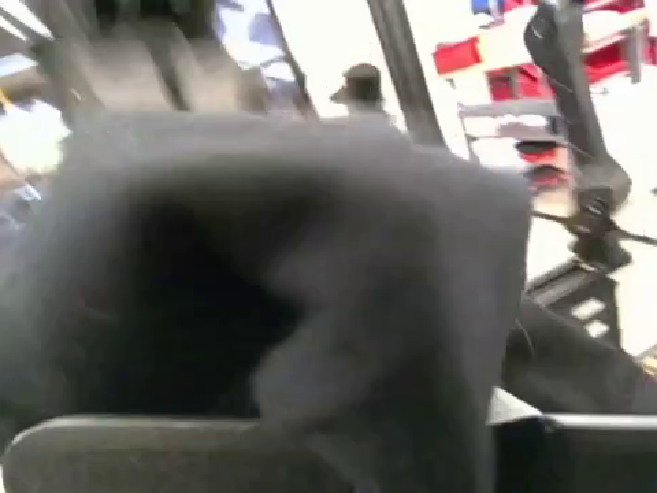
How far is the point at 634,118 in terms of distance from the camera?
7.628ft

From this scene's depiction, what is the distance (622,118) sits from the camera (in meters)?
2.318

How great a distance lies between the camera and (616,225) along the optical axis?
67.1cm

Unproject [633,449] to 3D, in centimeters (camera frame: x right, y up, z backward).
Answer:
(2.5, -1.7, -3.5)

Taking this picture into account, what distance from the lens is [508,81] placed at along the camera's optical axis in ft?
10.227

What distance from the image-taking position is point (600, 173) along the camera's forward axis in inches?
25.30

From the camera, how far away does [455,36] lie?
3180 mm

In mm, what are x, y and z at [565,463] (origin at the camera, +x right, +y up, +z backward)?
(20, -18, -36)

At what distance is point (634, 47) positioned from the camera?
2613 mm

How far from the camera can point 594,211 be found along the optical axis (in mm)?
656

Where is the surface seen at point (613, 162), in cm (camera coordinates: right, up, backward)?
(41.8, 12.3, -64.4)

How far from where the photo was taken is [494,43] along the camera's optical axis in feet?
10.035
